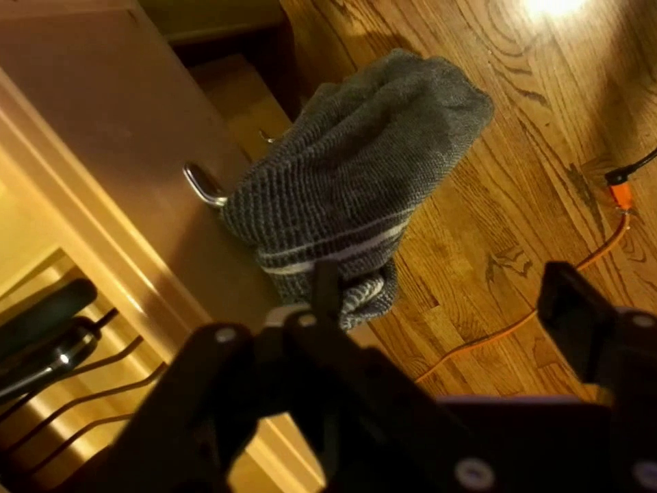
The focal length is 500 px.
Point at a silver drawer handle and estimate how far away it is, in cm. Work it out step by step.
Pixel: (203, 185)
Edges: (185, 163), (221, 208)
Size in pixels = √((221 − 185)² + (208 − 163)²) = 58 px
Physical size ≈ 2.8 cm
Distance = focal length × physical size / size in pixels = 500 × 2.8 / 58 = 24.1 cm
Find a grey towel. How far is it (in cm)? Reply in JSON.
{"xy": [322, 203], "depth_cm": 25.4}
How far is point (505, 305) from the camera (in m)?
1.166
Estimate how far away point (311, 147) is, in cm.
26.0
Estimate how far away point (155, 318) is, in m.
0.199
